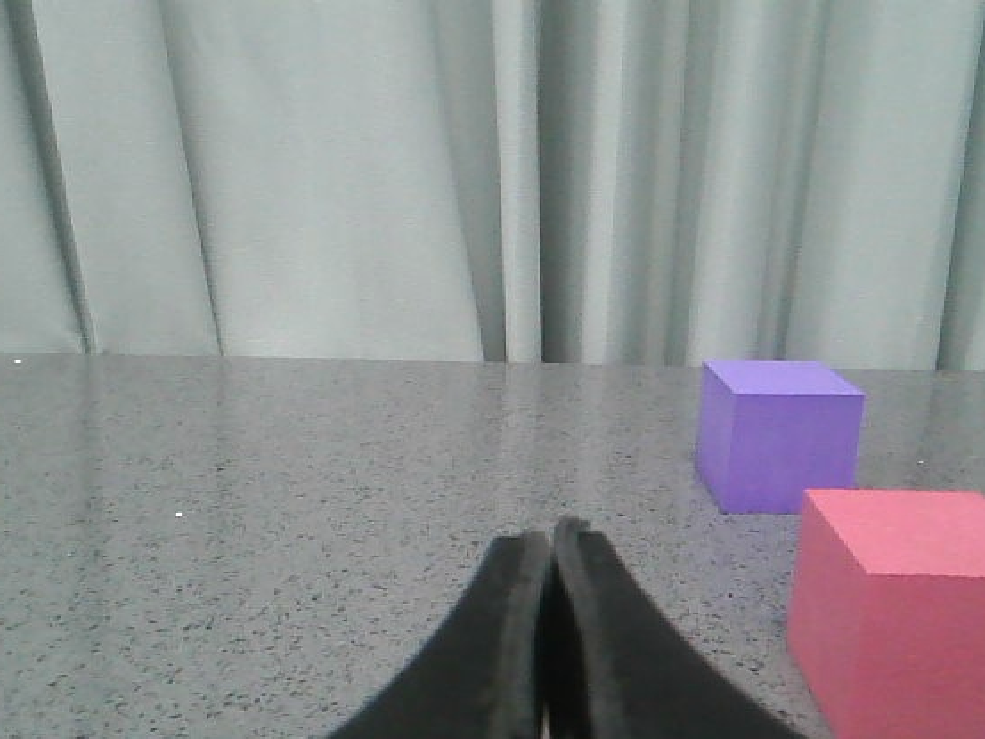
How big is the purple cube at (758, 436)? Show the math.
True size ≈ 7.7 cm
Edges: (699, 435), (857, 438)
Size in pixels = √((857 − 699)² + (438 − 435)²) = 158 px
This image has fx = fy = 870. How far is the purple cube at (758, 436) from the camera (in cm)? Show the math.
Distance = focal length × true size / size in pixels = 870 × 7.7 / 158 = 42.4 cm
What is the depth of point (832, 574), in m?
0.265
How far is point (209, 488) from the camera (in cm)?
42.5
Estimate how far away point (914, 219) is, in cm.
64.7
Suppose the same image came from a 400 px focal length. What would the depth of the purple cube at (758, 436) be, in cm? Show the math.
Distance = focal length × true size / size in pixels = 400 × 7.7 / 158 = 19.5 cm
